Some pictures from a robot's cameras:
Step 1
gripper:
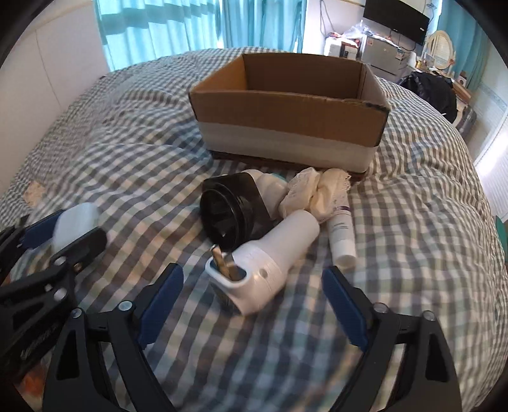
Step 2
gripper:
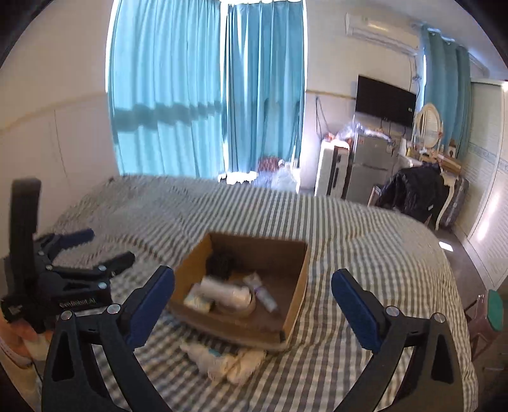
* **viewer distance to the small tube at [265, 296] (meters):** 0.360
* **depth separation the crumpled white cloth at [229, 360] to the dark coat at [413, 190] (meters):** 0.712
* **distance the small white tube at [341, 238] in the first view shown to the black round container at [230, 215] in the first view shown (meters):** 0.091
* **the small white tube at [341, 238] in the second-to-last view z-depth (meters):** 0.145
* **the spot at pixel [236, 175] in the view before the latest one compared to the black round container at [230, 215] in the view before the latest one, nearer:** black round container at [230, 215] in the view before the latest one
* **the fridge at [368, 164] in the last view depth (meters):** 1.621
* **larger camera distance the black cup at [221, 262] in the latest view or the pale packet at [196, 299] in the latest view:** black cup
